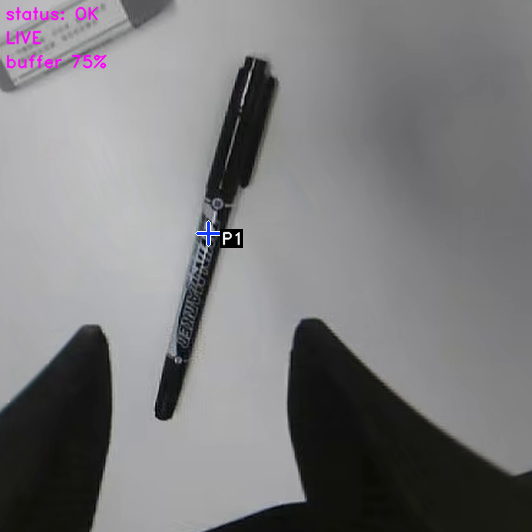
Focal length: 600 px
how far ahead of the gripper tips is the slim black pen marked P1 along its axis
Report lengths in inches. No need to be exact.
4
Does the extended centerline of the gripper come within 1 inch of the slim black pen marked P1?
yep
